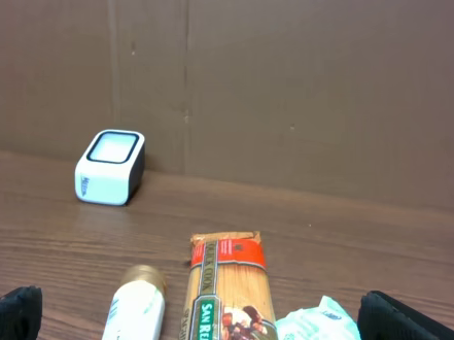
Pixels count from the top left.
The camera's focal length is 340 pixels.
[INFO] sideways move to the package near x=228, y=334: 0.8 inches to the right
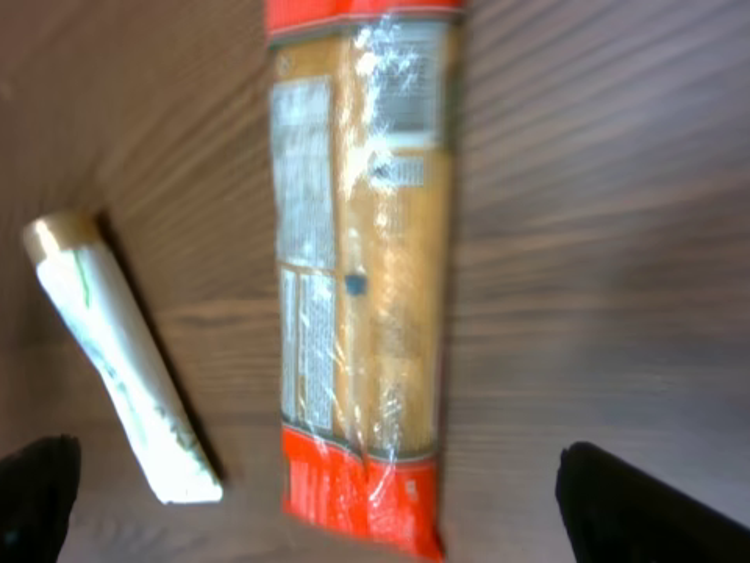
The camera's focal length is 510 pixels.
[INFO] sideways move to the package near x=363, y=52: 0.6 inches to the right
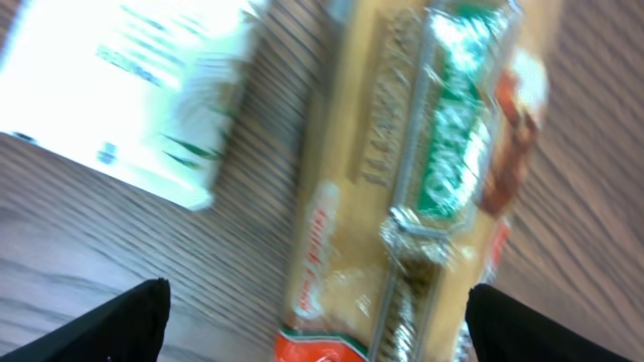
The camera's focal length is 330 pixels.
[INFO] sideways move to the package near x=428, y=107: 1.3 inches to the right
